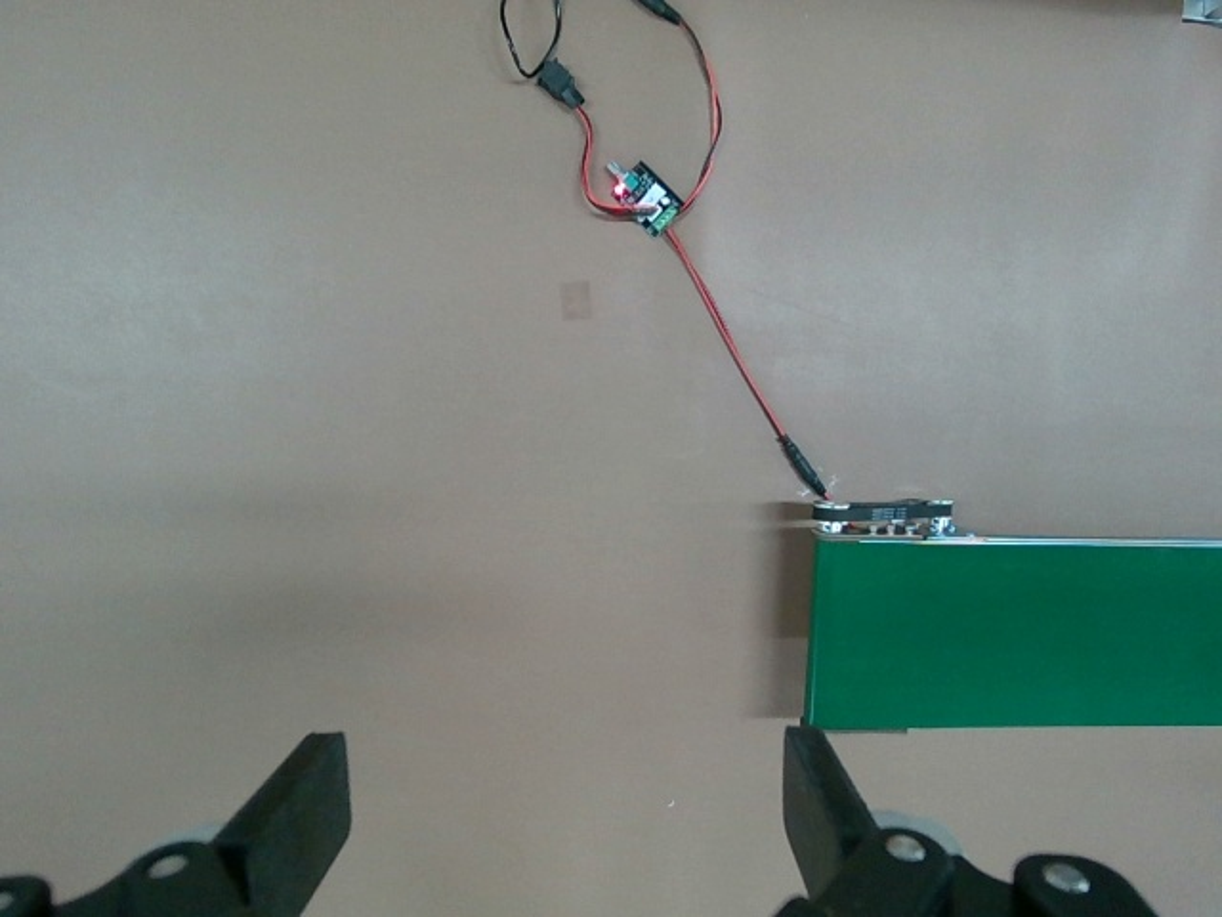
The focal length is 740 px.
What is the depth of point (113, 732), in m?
0.606
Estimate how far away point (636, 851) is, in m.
0.650
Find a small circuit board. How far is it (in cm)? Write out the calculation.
Position in the image: (638, 186)
Edge pixels: (611, 163), (671, 222)
Span in the image = sqrt((671 - 611)**2 + (222 - 163)**2) = 84 px
Actual span ~ 6.6 cm
Distance = focal length * actual span / span in the image = 740 * 6.6 / 84 = 58.1 cm
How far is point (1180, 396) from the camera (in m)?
0.632
